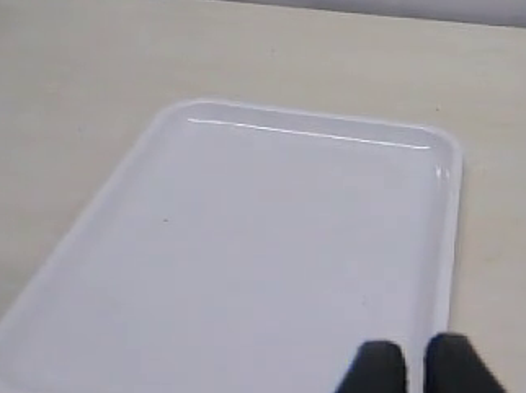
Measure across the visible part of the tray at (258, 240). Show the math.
Actual span ≈ 19.9 cm
Edge pixels: (57, 247), (448, 300)
Apparent span = √((448 - 57)² + (300 - 247)²) = 395 px
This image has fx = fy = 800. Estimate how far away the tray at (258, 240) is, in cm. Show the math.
Depth = focal length × actual span / apparent span = 800 × 19.9 / 395 = 40.3 cm
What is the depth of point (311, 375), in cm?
36.6
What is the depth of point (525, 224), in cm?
47.7
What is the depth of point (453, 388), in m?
0.097
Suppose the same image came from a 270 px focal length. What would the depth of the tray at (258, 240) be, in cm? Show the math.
Depth = focal length × actual span / apparent span = 270 × 19.9 / 395 = 13.6 cm
